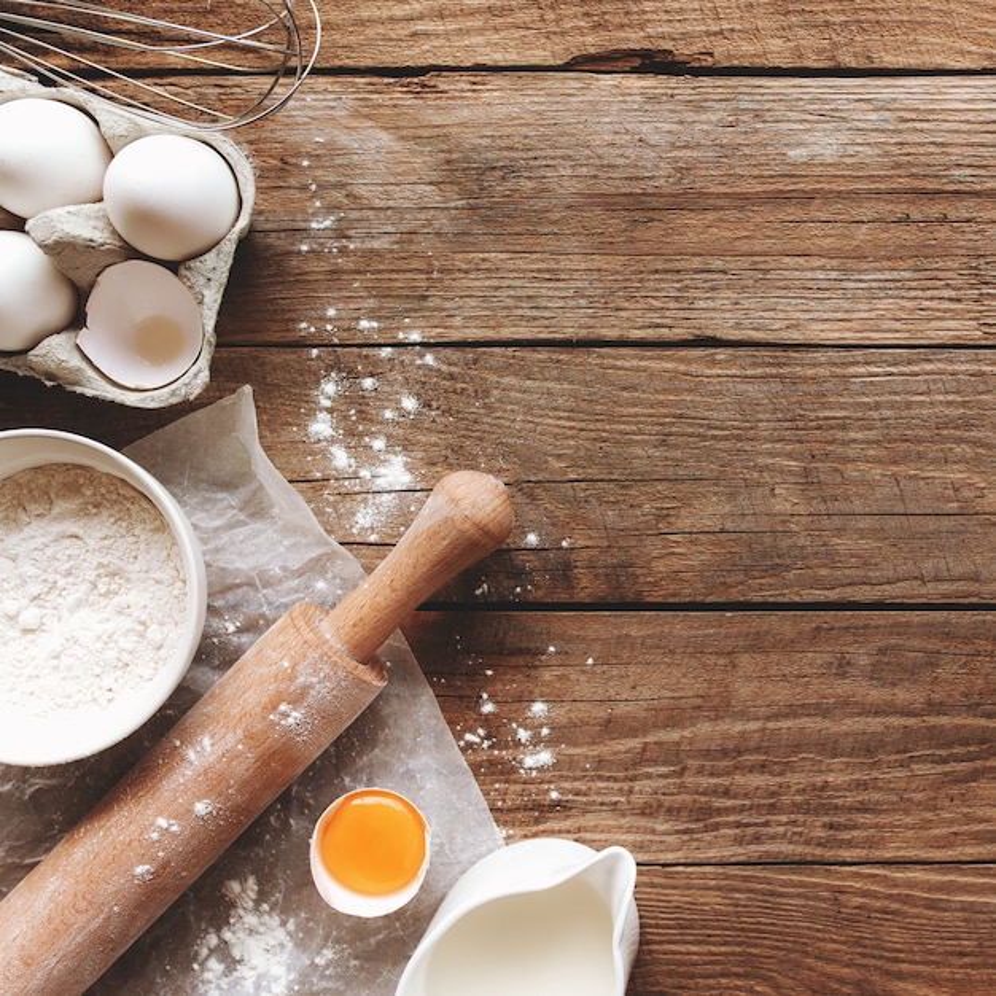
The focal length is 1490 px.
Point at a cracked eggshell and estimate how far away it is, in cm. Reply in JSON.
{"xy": [140, 325], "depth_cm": 54.4}
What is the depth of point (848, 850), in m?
0.57
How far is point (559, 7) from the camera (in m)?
0.57
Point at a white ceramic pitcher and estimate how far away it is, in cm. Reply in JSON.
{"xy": [533, 926], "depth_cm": 54.1}
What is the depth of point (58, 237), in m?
0.51
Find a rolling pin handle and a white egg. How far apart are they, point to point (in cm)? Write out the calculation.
Rolling pin handle: pixel (424, 560), depth ≈ 53.0 cm
White egg: pixel (171, 196), depth ≈ 50.5 cm
Gap in the image plane ≈ 15.0 cm
Depth gap = 53.0 - 50.5 = 2.5 cm
Total distance = √(gap in the image plane² + depth gap²) = √(15.0² + 2.5²) = 15.2 cm
